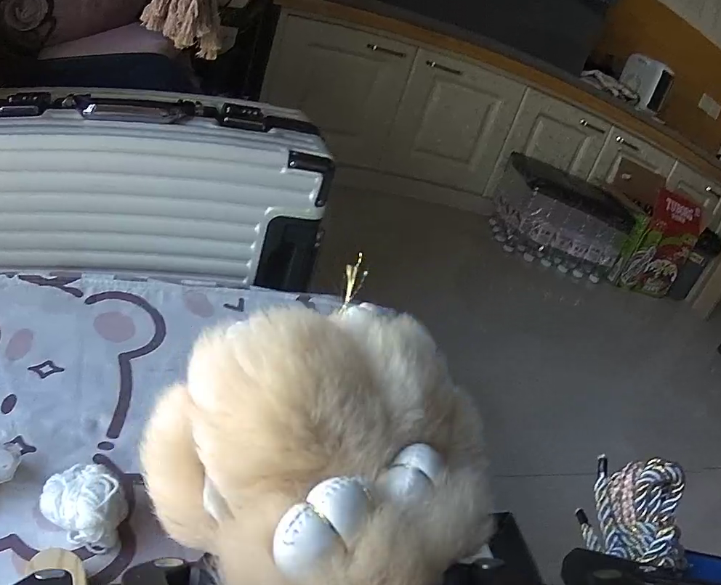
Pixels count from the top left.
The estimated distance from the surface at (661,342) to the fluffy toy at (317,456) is 1.59 metres.
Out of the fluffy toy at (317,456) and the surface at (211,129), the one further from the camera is the surface at (211,129).
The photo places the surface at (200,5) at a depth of 0.42 metres.
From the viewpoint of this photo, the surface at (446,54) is 1.37 metres away.
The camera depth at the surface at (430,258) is 1.32 metres.
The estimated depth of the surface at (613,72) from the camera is 1.92 metres.
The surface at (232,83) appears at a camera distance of 1.30 metres.
